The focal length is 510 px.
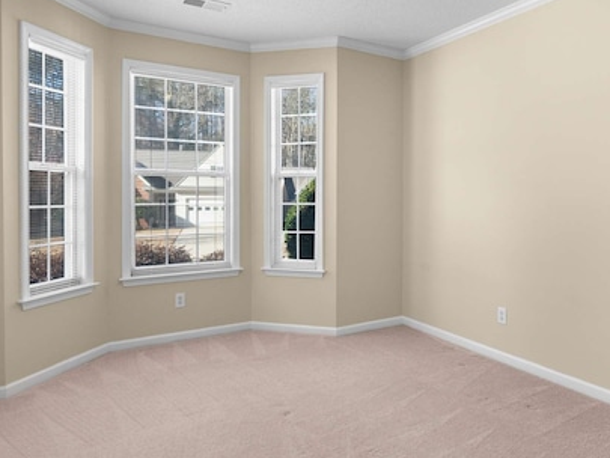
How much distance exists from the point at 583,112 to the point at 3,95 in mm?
3746

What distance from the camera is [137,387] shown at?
362 centimetres

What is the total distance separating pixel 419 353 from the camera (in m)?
4.22

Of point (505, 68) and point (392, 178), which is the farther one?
point (392, 178)

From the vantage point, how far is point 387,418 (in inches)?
118

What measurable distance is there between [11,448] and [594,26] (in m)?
4.20

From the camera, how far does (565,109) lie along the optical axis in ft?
11.1

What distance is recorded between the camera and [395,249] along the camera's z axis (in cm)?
506

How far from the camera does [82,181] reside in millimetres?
4103

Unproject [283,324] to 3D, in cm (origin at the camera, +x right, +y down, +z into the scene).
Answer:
(-19, 92, 496)

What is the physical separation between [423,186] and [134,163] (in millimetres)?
2619

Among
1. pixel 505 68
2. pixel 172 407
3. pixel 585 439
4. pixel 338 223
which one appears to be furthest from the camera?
pixel 338 223

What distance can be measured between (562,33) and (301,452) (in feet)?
10.4

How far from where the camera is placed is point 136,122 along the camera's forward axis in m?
4.54

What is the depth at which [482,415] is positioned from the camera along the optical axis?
300 centimetres

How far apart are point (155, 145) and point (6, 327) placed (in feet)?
6.25

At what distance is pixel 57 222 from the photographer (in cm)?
400

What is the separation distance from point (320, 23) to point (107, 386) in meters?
3.24

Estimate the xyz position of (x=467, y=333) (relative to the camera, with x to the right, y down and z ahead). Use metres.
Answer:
(1.41, 0.90, 4.31)

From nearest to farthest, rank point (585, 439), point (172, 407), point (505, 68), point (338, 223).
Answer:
point (585, 439)
point (172, 407)
point (505, 68)
point (338, 223)

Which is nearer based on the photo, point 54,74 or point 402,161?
point 54,74

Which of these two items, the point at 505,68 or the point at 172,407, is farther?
the point at 505,68

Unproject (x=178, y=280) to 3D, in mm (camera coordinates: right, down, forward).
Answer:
(-1123, 465, 4691)
